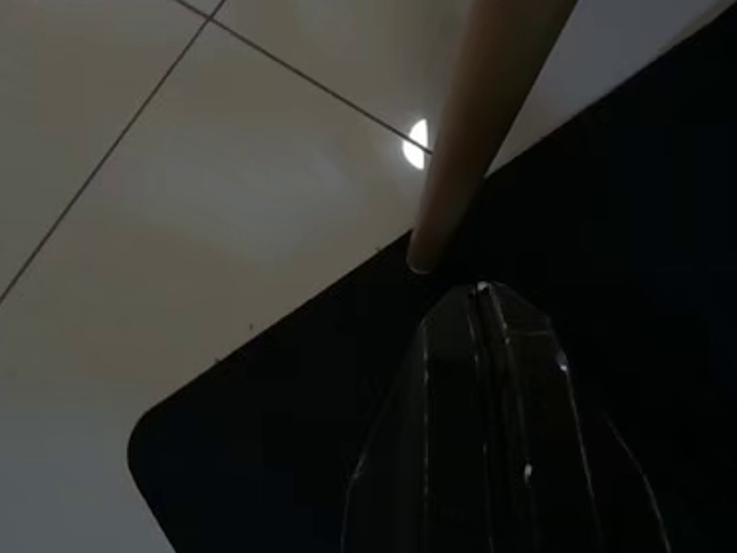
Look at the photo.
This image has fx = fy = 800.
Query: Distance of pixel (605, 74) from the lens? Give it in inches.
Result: The depth is 28.3 inches.
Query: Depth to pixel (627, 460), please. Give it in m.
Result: Around 0.079 meters.
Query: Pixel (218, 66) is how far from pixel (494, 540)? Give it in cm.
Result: It's about 75.1 centimeters.
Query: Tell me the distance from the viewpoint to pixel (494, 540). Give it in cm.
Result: Looks like 6.9 centimeters.
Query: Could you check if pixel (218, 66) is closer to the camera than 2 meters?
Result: Yep.
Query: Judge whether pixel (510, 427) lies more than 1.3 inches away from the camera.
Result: Yep.
